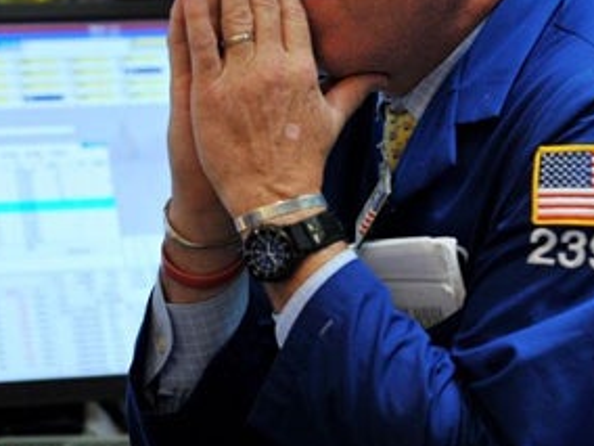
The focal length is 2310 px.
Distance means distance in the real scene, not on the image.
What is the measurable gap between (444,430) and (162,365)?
46 centimetres

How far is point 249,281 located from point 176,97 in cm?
23

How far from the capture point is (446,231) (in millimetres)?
2289

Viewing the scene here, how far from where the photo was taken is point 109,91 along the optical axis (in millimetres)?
2845

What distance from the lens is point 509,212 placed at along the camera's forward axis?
2.20 meters

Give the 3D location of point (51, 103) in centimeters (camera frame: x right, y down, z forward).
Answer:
(-30, -15, 283)

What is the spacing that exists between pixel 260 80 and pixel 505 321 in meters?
0.35

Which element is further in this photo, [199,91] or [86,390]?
[86,390]

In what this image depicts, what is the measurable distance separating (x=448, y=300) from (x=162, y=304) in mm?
330

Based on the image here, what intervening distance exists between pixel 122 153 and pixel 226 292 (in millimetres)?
488

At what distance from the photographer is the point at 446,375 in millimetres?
2106

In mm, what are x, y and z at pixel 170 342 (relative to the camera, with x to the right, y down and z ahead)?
(-133, 125, 2428)

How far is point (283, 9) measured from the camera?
2295 mm

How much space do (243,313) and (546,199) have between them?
43 cm

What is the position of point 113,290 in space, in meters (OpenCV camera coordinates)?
(-0.22, 0.08, 2.83)

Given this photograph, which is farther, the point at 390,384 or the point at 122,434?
the point at 122,434

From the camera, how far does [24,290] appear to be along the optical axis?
280cm

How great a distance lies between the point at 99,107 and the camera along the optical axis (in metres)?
2.84

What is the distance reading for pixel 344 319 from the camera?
2112mm

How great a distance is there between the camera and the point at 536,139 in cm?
221
